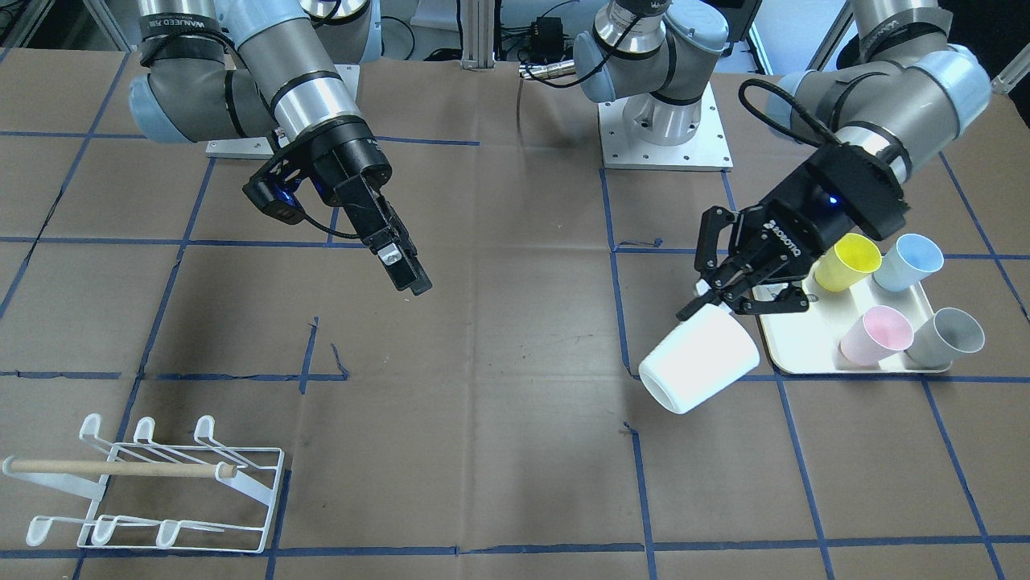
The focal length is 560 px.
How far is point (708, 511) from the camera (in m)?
0.774
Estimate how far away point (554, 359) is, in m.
0.873
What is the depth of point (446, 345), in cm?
87.7
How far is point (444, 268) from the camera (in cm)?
94.8
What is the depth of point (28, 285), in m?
0.895
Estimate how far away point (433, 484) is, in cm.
77.3
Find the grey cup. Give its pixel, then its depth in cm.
(949, 333), 88.2 cm
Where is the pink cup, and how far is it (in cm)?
(887, 333), 87.4 cm
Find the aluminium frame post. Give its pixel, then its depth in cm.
(478, 15), 108.8 cm
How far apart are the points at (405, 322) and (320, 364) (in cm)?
14.2
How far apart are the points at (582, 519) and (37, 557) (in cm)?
69.3
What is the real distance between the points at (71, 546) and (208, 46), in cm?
64.3
